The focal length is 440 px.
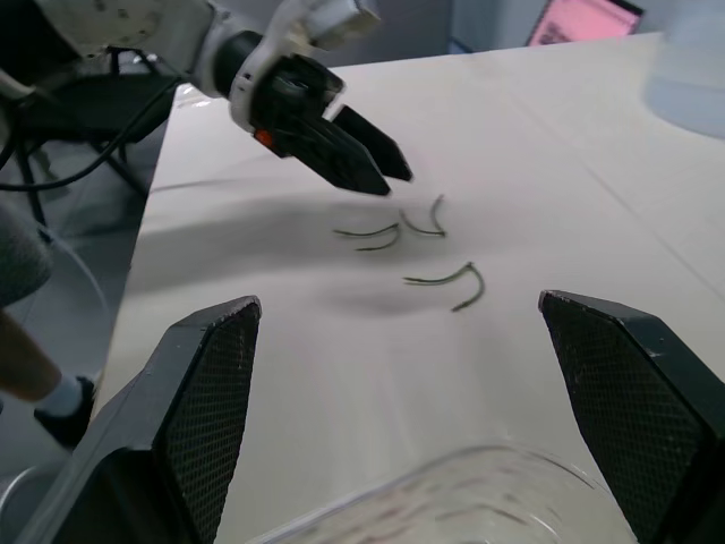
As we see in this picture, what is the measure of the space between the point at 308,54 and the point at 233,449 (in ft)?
0.85

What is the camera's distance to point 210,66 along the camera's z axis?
0.28 m

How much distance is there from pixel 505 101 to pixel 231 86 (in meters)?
0.33

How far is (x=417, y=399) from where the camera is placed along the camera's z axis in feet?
0.77

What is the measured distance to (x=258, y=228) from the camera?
34.7cm

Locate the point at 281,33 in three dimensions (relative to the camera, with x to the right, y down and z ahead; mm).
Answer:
(-48, -142, 262)

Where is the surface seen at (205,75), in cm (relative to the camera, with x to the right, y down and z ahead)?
(-10.3, -12.9, 28.9)

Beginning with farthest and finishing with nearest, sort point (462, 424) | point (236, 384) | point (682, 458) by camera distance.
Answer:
point (462, 424)
point (236, 384)
point (682, 458)

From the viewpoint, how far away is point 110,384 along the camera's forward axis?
255mm

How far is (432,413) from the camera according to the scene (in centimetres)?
22.9

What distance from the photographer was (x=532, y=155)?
40.6 cm

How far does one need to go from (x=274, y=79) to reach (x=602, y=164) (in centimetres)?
29.5

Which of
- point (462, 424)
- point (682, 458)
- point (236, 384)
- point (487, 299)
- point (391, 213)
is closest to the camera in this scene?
point (682, 458)

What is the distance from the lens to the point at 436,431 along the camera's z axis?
0.725 ft

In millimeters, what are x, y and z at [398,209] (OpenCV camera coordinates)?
(29, -51, 358)

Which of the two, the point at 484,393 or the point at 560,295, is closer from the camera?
the point at 560,295

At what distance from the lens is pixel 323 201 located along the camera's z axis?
0.37 meters

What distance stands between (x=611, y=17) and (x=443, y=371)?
81.3 cm

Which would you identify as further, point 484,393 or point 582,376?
point 484,393

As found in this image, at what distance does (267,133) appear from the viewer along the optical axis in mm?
286

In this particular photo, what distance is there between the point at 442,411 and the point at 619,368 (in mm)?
166

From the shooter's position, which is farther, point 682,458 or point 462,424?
point 462,424

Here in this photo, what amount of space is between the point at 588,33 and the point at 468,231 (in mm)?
712
